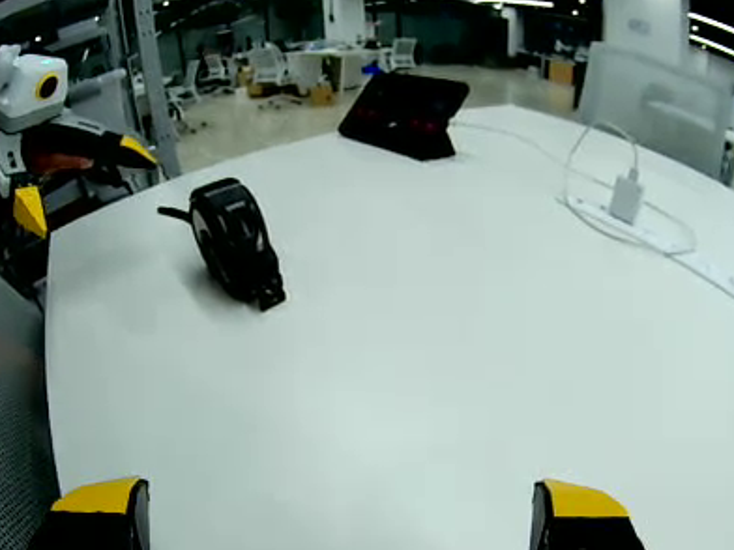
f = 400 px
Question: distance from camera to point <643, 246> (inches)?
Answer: That's 15in.

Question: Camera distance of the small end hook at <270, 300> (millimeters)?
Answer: Around 300mm.

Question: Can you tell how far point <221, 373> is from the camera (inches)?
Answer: That's 10in.

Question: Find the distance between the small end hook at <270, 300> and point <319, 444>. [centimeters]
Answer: Just about 13cm.

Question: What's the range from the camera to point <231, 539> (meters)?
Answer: It's 0.15m away.

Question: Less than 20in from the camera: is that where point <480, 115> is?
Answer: No.

